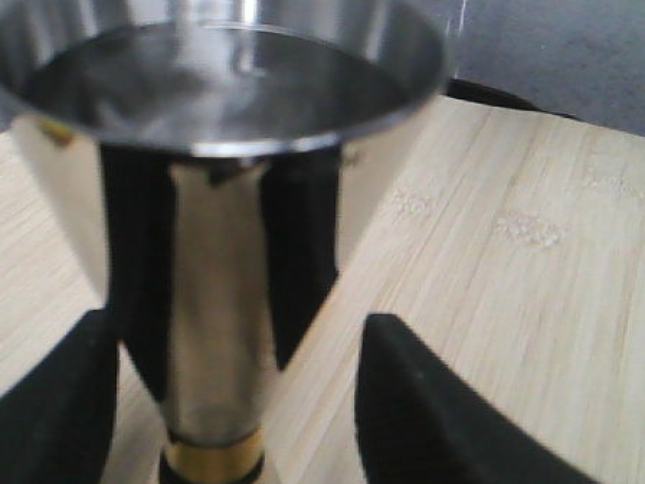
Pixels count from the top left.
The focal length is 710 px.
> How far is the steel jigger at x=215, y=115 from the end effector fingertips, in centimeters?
4.3
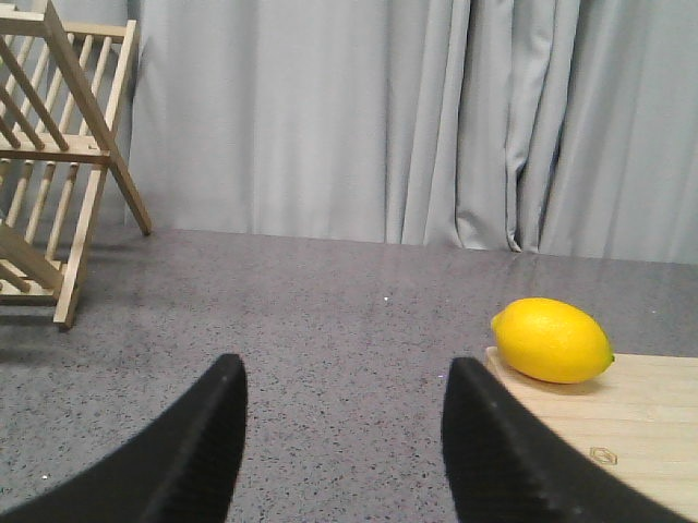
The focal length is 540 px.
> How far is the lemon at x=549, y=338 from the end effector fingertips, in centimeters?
32.8
